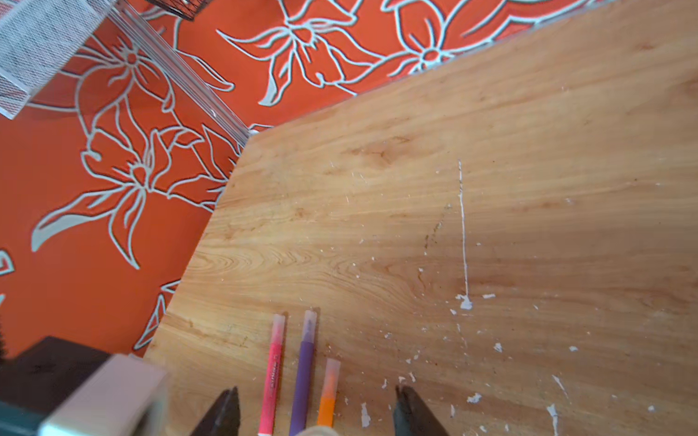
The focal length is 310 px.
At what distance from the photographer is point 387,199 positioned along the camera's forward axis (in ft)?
1.420

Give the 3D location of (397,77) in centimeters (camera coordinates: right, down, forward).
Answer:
(8.5, -24.2, 59.5)

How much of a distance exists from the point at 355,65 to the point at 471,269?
1.418ft

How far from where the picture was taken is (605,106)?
0.345 meters

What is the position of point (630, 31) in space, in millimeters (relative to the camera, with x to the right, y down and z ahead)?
(302, -187, 375)

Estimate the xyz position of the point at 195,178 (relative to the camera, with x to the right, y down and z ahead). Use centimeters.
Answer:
(-37.1, -8.8, 71.6)

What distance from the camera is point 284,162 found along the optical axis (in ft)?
2.077

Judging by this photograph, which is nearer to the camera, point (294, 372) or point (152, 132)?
point (294, 372)

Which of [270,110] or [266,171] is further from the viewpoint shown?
[270,110]

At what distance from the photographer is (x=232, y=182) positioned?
72.0 cm

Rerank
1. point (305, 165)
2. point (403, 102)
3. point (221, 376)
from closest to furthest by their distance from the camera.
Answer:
1. point (221, 376)
2. point (403, 102)
3. point (305, 165)

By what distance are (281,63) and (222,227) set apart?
337 millimetres

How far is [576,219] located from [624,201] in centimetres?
3.5

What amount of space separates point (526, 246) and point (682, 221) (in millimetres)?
100

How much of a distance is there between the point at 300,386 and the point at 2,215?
534mm

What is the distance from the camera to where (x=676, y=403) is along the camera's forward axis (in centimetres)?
21.4

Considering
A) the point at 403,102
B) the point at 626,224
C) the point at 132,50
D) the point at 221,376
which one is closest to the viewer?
the point at 626,224

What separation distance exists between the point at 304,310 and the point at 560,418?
0.271 metres

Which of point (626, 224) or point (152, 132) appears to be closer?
point (626, 224)

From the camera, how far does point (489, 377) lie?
0.268m

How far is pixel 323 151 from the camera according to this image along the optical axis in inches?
22.79

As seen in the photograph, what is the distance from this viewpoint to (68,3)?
436 mm

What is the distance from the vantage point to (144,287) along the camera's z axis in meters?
0.601
